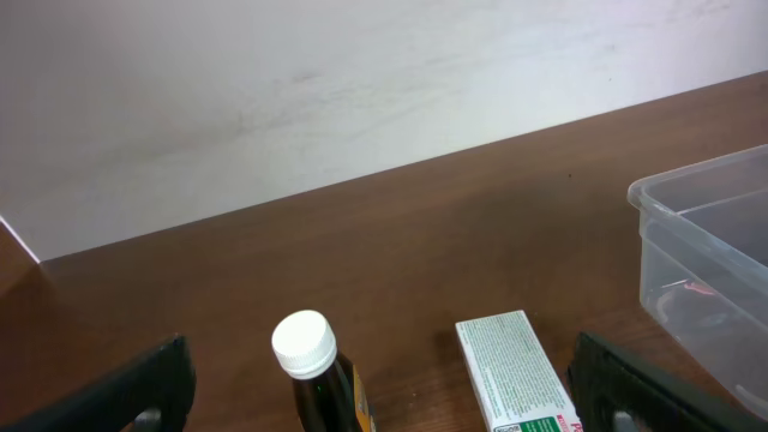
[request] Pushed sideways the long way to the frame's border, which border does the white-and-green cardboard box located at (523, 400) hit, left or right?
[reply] left
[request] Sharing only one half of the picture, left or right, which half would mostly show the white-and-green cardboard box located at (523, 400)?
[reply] right
